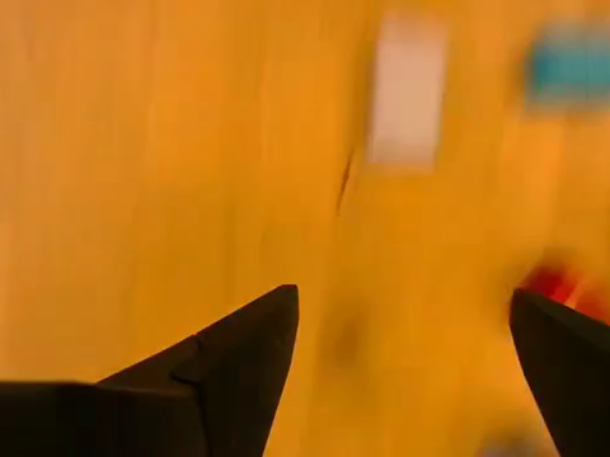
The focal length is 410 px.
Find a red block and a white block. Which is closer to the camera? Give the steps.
Red block: at (571, 292), depth: about 24.2 cm
White block: at (406, 89), depth: about 21.0 cm
Comparison: 21.0 < 24.2
Closer: white block
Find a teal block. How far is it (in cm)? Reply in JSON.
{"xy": [576, 67], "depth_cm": 24.8}
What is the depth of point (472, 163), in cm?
24.2
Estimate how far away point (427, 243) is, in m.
0.238
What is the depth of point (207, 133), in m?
0.197
